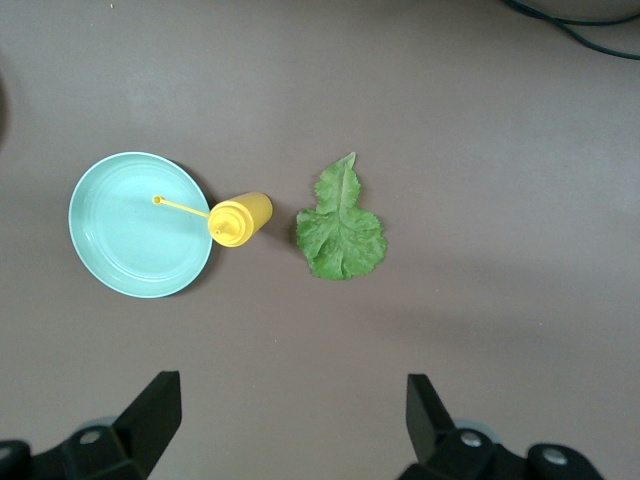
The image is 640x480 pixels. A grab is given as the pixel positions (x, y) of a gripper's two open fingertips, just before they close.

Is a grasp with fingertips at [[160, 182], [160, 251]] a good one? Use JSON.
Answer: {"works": false, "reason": "off_balance"}

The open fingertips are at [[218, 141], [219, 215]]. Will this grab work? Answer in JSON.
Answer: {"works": false, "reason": "finger_hits_object"}

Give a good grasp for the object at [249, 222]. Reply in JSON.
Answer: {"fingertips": [[224, 184], [225, 257]]}

